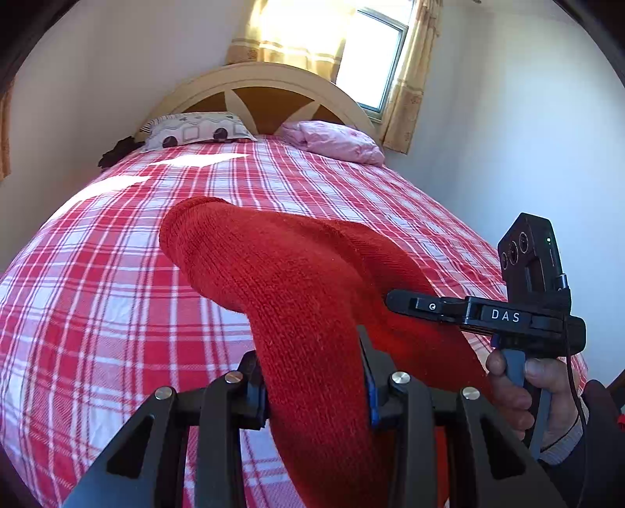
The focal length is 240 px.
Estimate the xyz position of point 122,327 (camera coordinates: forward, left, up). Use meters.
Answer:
(0.211, 0.228, -0.069)

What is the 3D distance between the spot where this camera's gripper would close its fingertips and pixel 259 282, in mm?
54

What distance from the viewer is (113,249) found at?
0.297 meters

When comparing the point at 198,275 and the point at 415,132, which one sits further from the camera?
the point at 415,132

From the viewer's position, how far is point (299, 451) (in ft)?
0.216

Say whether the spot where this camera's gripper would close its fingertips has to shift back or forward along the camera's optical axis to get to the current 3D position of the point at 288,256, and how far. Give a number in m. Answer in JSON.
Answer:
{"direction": "back", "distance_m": 0.031}

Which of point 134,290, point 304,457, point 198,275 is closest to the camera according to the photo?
point 304,457

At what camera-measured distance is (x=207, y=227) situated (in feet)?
0.384

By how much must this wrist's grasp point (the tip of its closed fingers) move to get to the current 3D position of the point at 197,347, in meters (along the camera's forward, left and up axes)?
(0.098, 0.127, -0.049)

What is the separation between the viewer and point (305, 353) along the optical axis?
78 mm

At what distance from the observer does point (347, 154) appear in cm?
120.4

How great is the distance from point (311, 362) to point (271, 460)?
15.8 cm

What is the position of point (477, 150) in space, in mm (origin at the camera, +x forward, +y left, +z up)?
(1451, -1326, 977)

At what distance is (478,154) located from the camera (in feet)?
4.763

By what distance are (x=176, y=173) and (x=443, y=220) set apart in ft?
3.145

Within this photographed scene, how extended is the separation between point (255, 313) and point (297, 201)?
1.831ft

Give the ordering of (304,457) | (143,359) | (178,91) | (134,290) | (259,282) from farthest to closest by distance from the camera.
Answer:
(178,91)
(134,290)
(143,359)
(259,282)
(304,457)

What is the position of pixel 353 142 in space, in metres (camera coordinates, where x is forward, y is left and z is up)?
(1.239, -0.224, 0.733)

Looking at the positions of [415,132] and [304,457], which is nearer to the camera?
[304,457]

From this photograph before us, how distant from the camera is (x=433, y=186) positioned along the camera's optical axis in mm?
1968

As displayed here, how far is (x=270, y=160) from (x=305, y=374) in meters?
0.962

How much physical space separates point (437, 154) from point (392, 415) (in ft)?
7.870

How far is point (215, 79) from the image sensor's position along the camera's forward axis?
1.078 m

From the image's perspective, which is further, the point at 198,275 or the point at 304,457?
the point at 198,275

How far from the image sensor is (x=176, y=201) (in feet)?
1.548

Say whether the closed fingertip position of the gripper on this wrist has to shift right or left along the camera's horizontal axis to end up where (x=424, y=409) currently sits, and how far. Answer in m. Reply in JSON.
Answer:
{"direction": "right", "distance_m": 0.034}

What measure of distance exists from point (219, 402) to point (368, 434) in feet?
0.163
